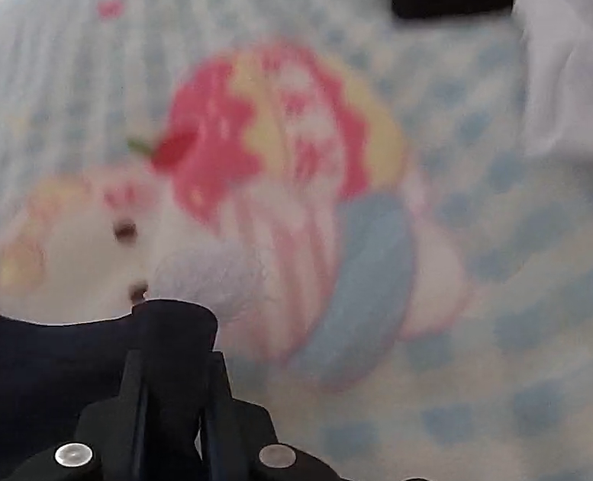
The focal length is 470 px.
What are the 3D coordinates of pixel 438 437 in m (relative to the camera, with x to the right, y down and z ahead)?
(0.042, 0.052, 0.117)

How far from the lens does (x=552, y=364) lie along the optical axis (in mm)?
117

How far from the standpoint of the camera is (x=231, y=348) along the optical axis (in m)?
0.152

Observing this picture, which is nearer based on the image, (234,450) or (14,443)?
(234,450)

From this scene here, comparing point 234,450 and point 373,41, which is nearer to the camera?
point 234,450

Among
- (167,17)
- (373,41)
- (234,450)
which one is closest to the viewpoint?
(234,450)

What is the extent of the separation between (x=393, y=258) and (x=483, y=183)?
45mm

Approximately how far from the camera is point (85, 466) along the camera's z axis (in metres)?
0.065

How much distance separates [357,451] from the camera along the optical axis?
12.1 centimetres

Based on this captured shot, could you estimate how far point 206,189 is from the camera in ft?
0.670

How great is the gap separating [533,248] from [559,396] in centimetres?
4.8

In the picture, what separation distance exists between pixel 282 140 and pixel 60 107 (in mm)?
173

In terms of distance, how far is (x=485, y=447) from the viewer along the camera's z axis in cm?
11.2

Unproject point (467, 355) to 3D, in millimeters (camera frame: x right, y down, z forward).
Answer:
(53, 33, 131)

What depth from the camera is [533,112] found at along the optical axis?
0.519 ft

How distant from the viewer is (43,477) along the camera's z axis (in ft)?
0.197

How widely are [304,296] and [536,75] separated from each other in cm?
11.7

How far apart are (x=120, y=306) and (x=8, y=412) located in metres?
0.062

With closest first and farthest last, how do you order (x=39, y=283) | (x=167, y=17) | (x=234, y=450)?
(x=234, y=450) < (x=39, y=283) < (x=167, y=17)

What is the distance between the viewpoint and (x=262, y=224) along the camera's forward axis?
0.184 metres

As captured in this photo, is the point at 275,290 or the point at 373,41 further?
the point at 373,41

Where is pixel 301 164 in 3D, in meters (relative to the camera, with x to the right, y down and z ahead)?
(0.003, -0.032, 0.200)

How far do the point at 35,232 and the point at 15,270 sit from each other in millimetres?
23
